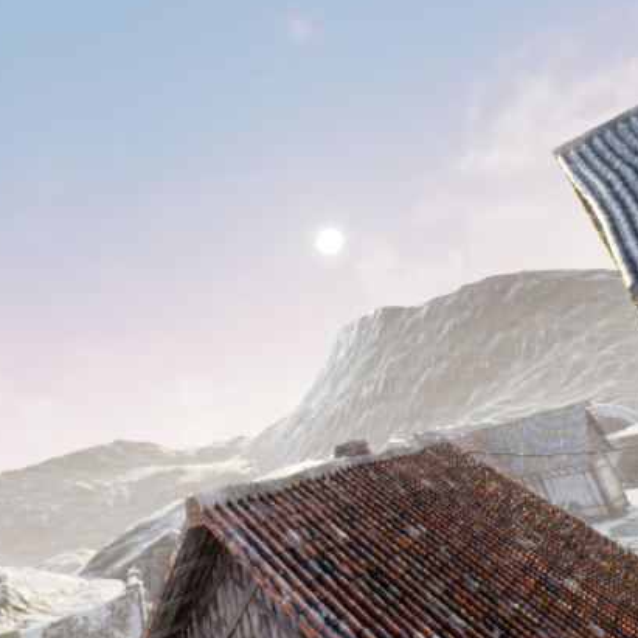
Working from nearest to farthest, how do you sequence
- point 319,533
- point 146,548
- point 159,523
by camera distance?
point 319,533 → point 146,548 → point 159,523

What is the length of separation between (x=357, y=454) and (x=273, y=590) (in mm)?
4779

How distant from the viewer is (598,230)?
9332 millimetres

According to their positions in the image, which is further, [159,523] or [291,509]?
[159,523]

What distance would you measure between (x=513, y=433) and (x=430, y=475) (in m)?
27.5

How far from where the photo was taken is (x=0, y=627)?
22.1 meters

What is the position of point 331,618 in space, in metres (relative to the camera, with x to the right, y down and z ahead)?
(0.08, 2.79, 4.94)

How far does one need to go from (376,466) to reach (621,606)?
377 cm

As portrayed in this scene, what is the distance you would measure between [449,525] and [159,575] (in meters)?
31.5

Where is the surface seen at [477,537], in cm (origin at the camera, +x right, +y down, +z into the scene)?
(229, 322, 793)

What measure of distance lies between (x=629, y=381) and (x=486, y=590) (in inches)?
3374

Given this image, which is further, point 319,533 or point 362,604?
point 319,533

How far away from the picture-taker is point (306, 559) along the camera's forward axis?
18.4 feet

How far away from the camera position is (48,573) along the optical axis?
35571 mm

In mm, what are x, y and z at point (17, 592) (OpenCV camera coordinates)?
(-16719, 14966, 27134)

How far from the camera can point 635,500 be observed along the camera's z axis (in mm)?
32794

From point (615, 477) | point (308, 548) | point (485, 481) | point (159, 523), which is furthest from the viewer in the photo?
point (159, 523)

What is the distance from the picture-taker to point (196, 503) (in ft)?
18.7

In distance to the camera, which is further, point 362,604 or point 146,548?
point 146,548

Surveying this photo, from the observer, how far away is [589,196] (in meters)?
7.57

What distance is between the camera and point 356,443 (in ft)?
32.1

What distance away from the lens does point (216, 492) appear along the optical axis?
5.95m

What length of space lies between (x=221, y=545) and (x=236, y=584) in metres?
0.46
